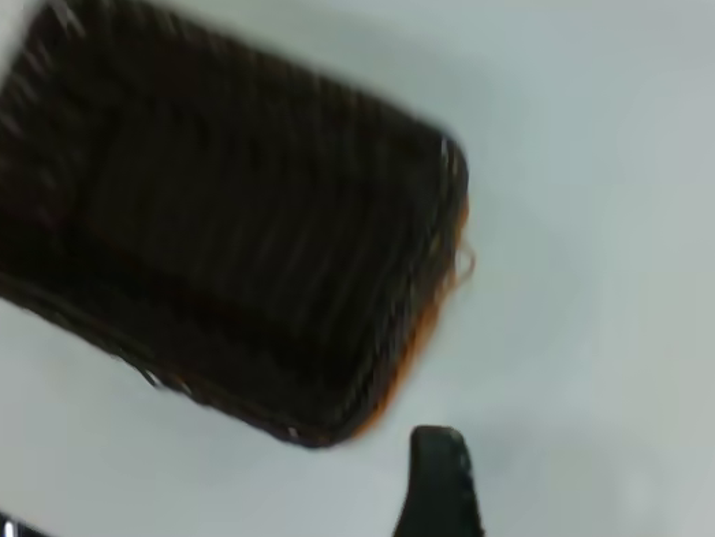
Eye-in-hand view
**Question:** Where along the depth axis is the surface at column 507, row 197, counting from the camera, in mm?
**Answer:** 609 mm

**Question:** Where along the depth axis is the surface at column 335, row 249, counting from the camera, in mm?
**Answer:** 582 mm

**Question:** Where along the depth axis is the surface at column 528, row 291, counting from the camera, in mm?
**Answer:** 599 mm

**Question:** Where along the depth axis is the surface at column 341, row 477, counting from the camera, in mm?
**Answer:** 591 mm

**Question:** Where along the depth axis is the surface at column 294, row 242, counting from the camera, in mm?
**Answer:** 587 mm

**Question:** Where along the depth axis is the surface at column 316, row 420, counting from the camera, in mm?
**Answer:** 491 mm

